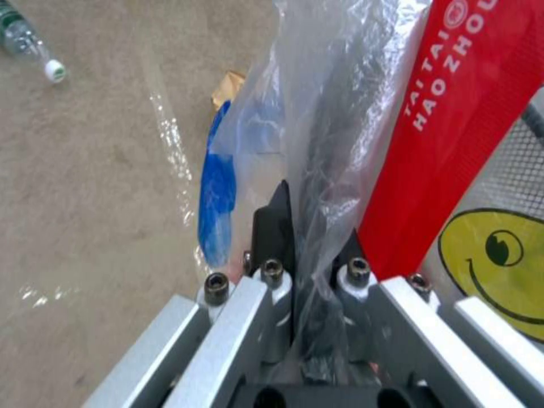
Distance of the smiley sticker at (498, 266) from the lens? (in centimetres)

Depth: 17.4 centimetres.

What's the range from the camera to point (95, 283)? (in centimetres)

About 46.5 centimetres from the camera.

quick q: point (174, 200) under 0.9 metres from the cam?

yes

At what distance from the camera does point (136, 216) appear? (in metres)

The camera is 0.534 metres from point (136, 216).

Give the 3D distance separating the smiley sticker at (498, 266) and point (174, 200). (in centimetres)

Close to 53.2 centimetres.

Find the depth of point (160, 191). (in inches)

It's about 22.5 inches away.

